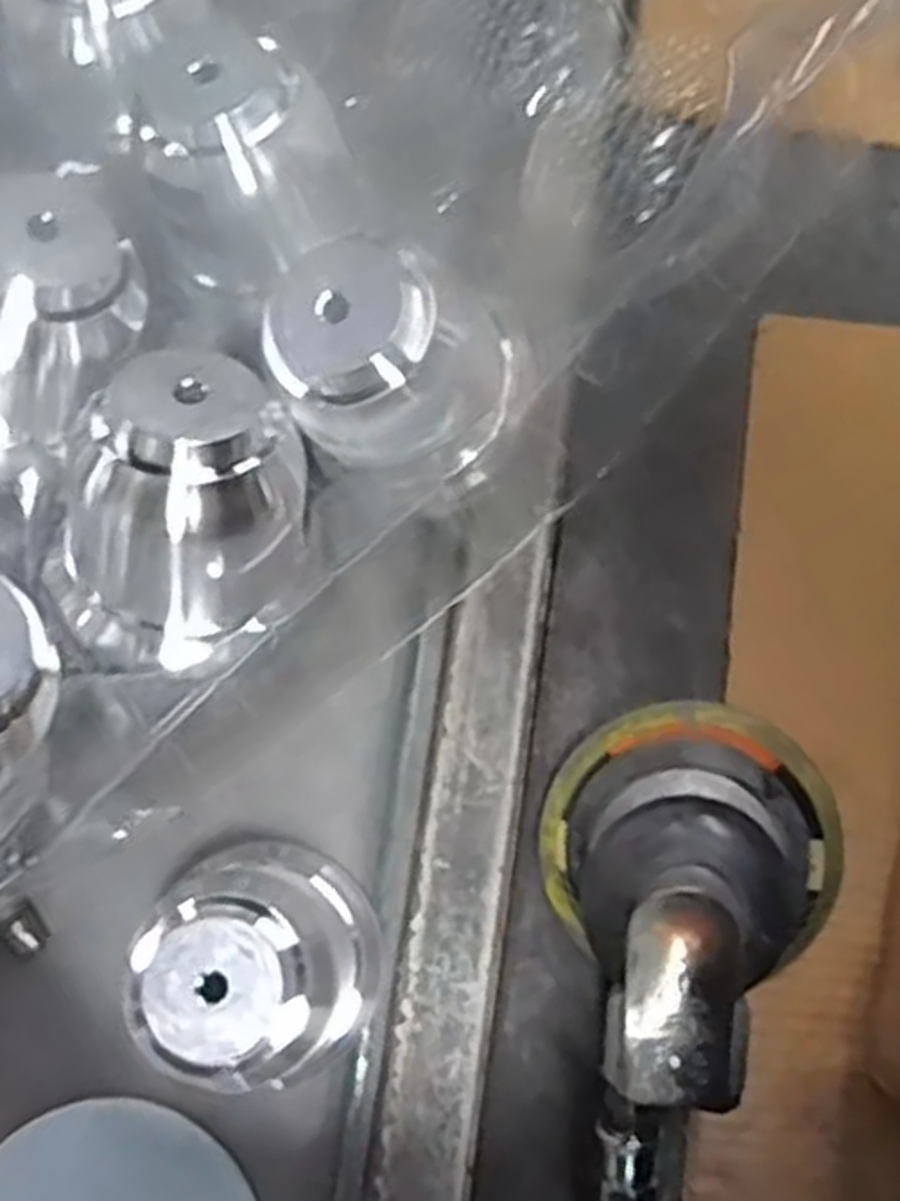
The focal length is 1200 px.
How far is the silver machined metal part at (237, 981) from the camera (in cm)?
42.8
